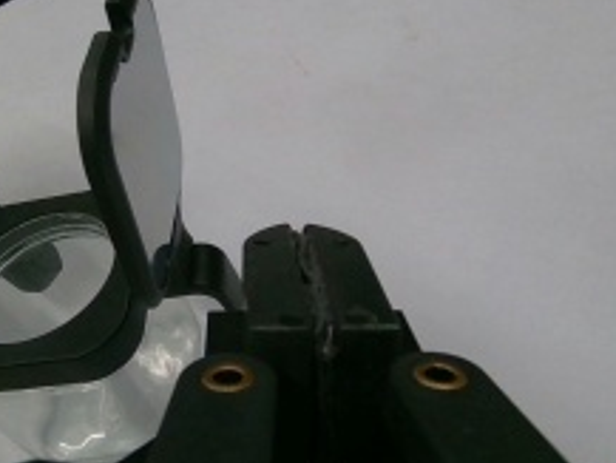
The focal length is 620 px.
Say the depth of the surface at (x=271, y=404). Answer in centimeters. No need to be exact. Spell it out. Seven centimetres.
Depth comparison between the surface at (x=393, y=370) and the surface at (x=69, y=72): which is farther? The surface at (x=69, y=72).
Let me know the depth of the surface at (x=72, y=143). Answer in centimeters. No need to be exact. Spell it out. Thirty-nine centimetres.
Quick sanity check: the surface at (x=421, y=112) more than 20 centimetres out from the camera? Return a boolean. True
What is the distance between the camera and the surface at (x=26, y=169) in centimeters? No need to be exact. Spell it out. Thirty-seven centimetres.
